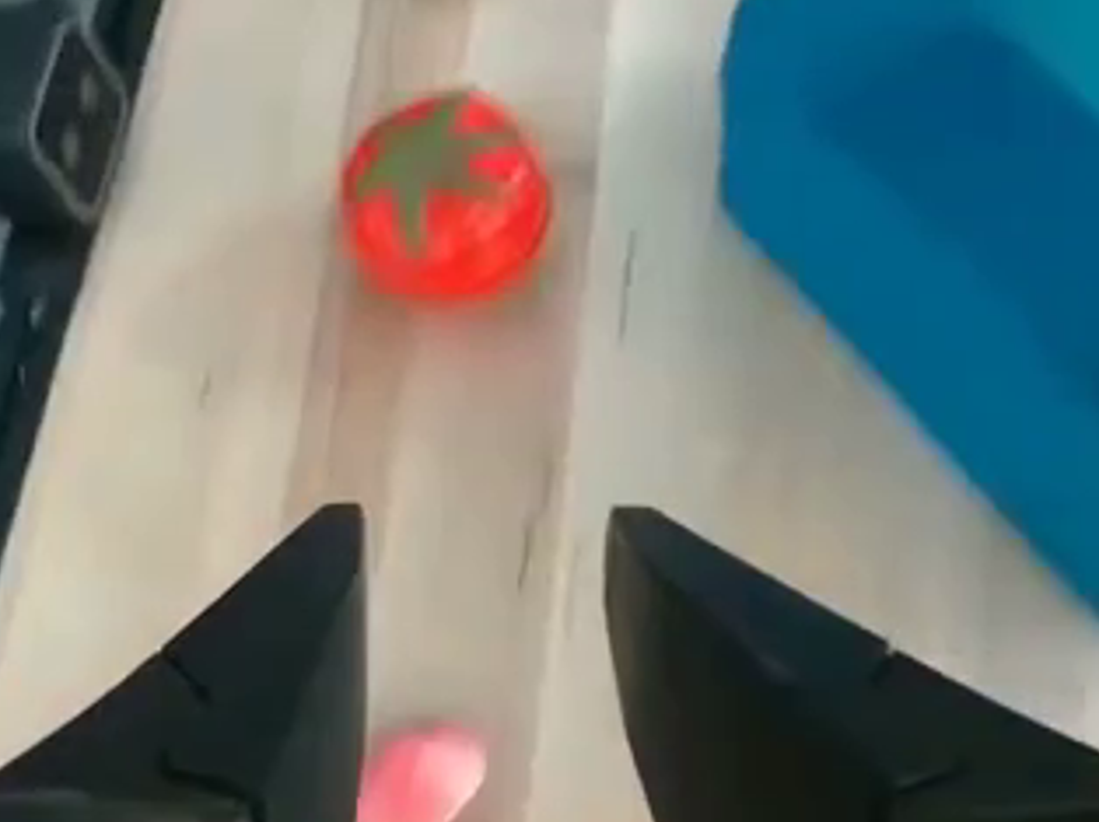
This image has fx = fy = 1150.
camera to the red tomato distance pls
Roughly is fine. Around 276 millimetres
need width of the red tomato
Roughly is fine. Around 51 millimetres
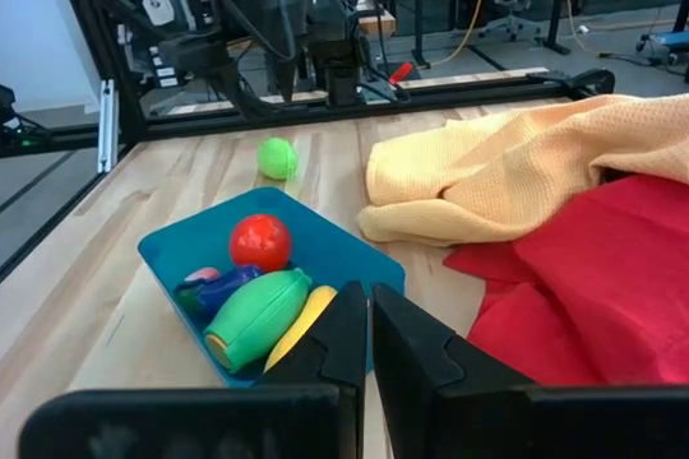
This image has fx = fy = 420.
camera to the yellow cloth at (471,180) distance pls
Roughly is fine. Around 362 millimetres
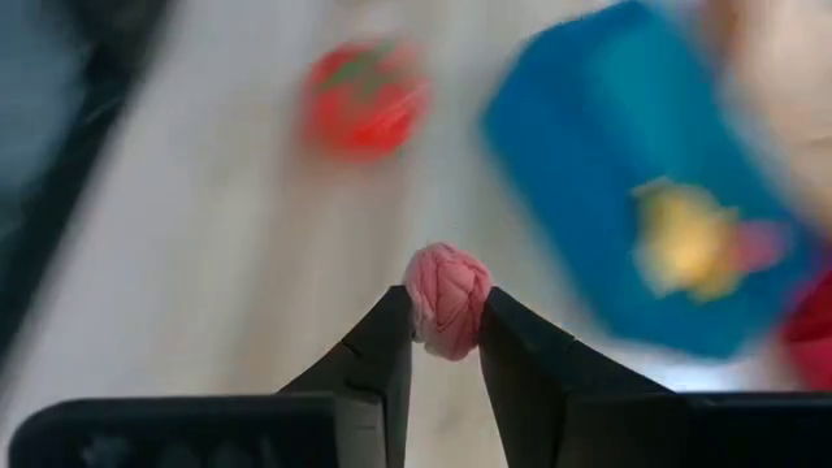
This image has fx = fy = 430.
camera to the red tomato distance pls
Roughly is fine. Around 188 millimetres
